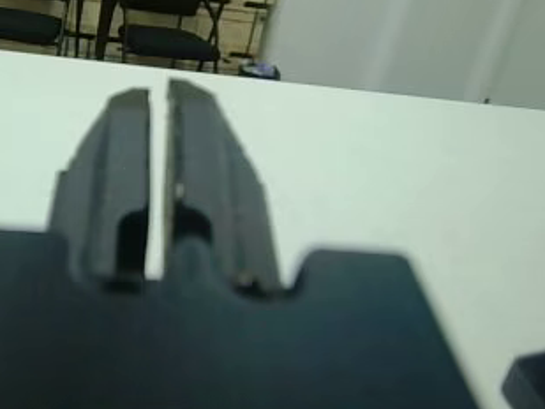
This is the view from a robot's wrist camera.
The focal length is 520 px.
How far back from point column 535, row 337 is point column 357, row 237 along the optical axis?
0.051 meters
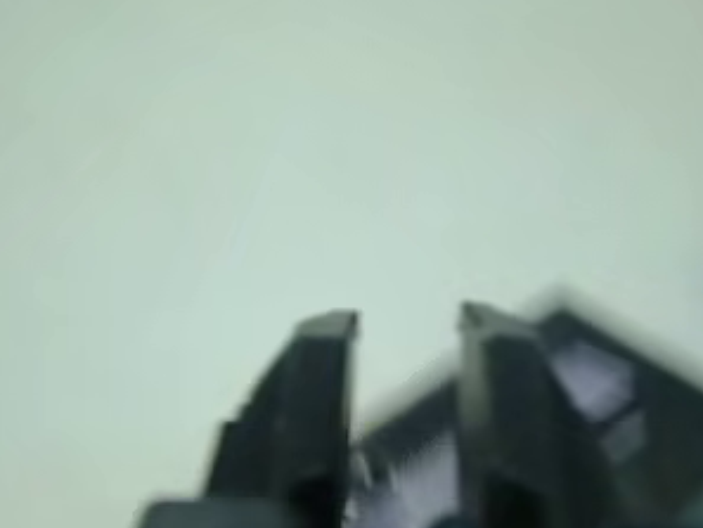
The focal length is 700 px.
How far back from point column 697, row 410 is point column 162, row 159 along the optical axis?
0.139 meters
